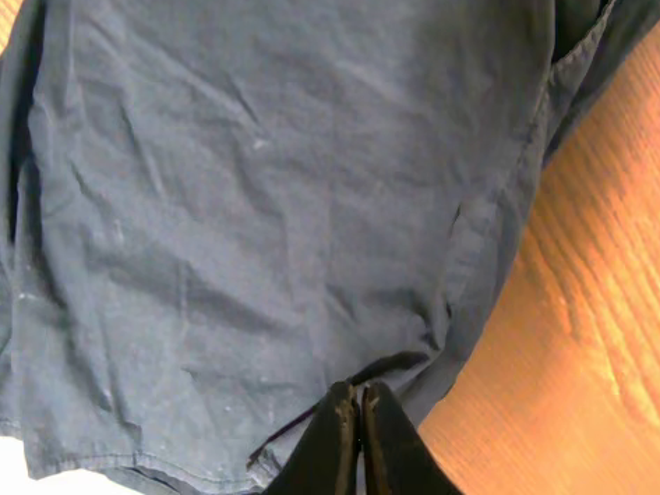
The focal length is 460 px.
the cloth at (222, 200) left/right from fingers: Left 7.7 cm
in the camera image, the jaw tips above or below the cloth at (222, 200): Below
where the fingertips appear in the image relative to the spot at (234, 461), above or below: Above
